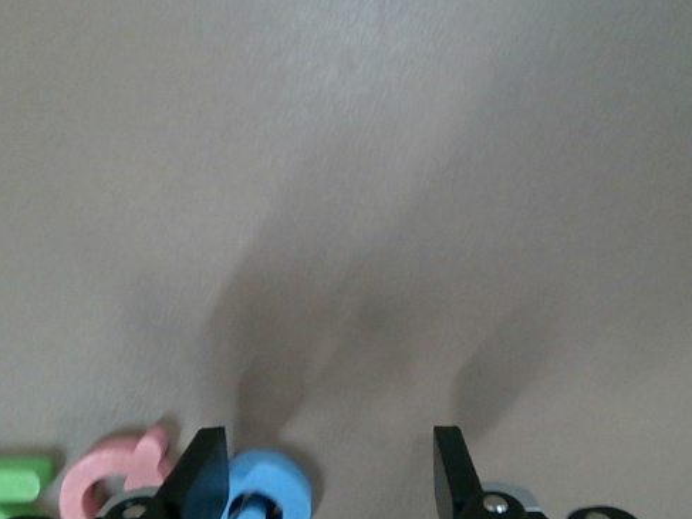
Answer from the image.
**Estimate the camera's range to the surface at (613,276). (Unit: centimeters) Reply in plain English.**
The surface at (613,276) appears at a camera distance of 16.2cm.

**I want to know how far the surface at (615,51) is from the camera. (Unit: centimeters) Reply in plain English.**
Measured from the camera, the surface at (615,51) is 15.5cm away.

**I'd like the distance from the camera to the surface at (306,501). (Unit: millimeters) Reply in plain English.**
The surface at (306,501) lies at roughly 163mm from the camera.

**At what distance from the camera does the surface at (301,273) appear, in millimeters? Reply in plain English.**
Relative to the camera, the surface at (301,273) sits at a depth of 162mm.

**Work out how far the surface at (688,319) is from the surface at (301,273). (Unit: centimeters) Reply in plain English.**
The distance of the surface at (688,319) from the surface at (301,273) is about 11.9cm.

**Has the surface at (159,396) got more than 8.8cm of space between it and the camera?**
Yes.

